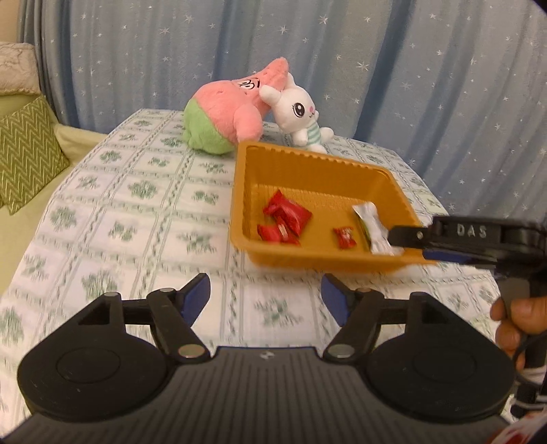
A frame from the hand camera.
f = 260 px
[request] For point <385, 17> and point <73, 348>, which is farther from the camera?
[reply] Point <385, 17> sits farther back.
[request] If I'm looking through this camera, how far away is point <181, 17>?
[reply] Estimated at 23.6 in.
[request] i need the depth for point <219, 45>
[reply] Roughly 27.4 in from the viewpoint.
